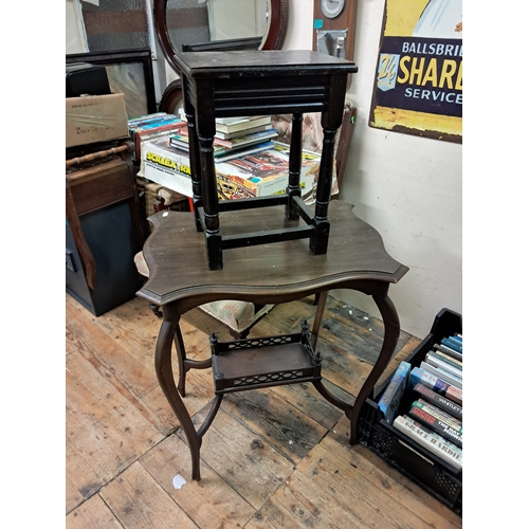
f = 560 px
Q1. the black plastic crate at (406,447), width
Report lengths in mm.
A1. 334 mm

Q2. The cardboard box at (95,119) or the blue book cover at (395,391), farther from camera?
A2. The cardboard box

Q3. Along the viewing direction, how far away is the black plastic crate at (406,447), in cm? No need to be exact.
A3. 165 cm

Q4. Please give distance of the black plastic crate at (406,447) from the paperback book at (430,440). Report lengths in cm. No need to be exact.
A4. 8 cm

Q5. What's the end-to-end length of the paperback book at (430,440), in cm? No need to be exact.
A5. 23 cm

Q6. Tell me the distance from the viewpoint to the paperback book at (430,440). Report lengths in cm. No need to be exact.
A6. 161 cm

